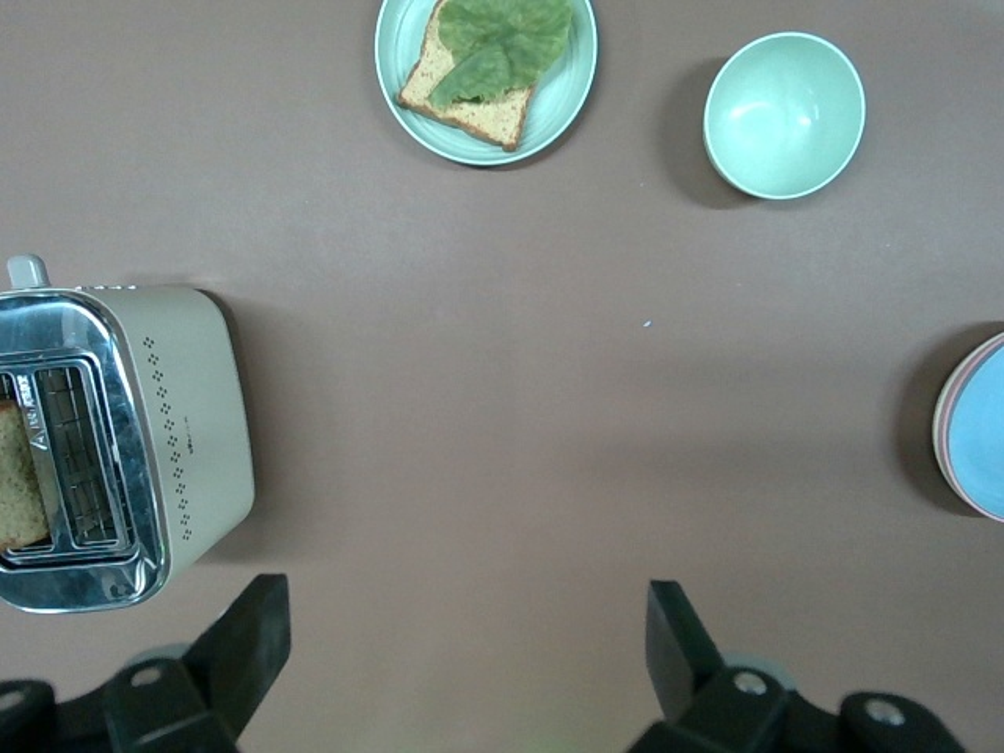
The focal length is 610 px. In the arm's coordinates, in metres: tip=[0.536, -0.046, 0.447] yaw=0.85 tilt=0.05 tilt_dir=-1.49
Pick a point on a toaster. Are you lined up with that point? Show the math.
Toaster: pixel (118, 444)
Going straight down, the gripper lands at: (512, 389)
Error right in the picture ≈ -0.288 m
Error up in the picture ≈ -0.013 m
Picture right, in the arm's axes = (cos(yaw), sin(yaw)) = (cos(0.85), sin(0.85)) = (0.660, 0.751)
Picture up, in the arm's axes = (-sin(yaw), cos(yaw)) = (-0.751, 0.660)
Move = error right × picture right + error up × picture up = -0.288 × (0.660, 0.751) + (-0.013) × (-0.751, 0.660) = (-0.180, -0.225) m
Target = tip + move = (0.536, -0.046) + (-0.180, -0.225) = (0.356, -0.271) m
Distance to move = √((-0.180)² + (-0.225)²) = 0.288 m
Lined up (within 0.02 m)? 0.288 ≥ 0.02, so no
